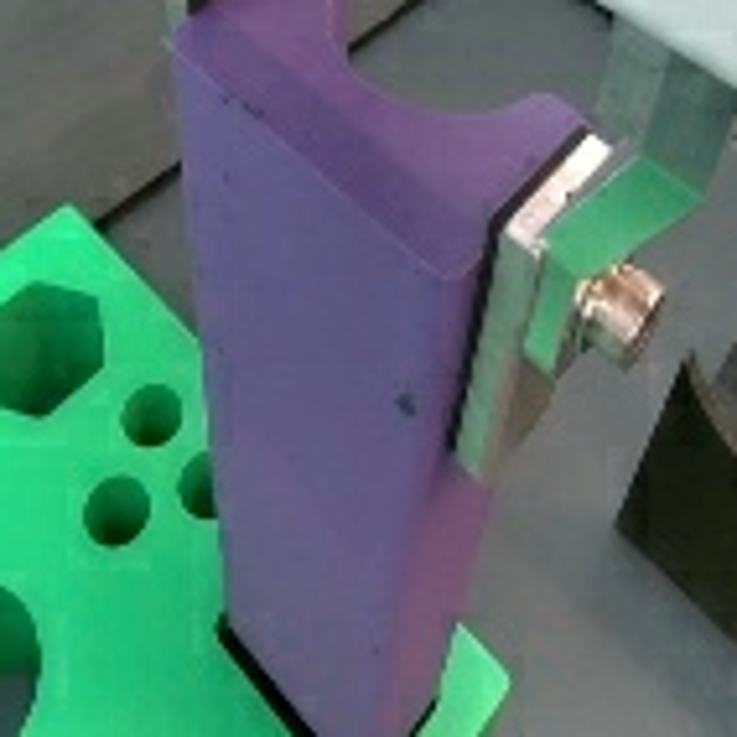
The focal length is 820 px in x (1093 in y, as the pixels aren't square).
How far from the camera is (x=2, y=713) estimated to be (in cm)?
26.5

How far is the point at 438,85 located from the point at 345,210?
1.221 feet

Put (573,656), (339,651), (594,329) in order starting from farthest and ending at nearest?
1. (573,656)
2. (339,651)
3. (594,329)

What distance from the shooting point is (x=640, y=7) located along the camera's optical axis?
74mm

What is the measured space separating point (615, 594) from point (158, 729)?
17.8 cm

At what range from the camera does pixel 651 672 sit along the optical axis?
29.7 cm

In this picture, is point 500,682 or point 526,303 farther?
point 500,682

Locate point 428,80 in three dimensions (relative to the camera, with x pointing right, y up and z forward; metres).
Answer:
(0.033, 0.121, 0.473)

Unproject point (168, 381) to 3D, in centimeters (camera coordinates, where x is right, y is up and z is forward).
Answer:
(-7.2, -0.4, 28.9)

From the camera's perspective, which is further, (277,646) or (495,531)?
(495,531)

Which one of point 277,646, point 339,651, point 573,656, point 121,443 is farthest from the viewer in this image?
point 573,656

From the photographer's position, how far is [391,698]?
188 mm

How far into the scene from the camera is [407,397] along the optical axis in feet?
0.412

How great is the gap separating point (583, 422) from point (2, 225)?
266mm

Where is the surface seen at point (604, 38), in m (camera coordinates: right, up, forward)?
(0.138, 0.145, 0.503)

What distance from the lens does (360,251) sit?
0.117m

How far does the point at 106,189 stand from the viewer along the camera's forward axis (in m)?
0.391

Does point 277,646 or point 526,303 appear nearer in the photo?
point 526,303

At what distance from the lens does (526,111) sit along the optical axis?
0.124m

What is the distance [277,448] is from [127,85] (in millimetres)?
283

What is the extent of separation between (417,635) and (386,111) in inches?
3.58

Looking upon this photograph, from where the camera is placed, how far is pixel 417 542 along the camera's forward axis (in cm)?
14.6
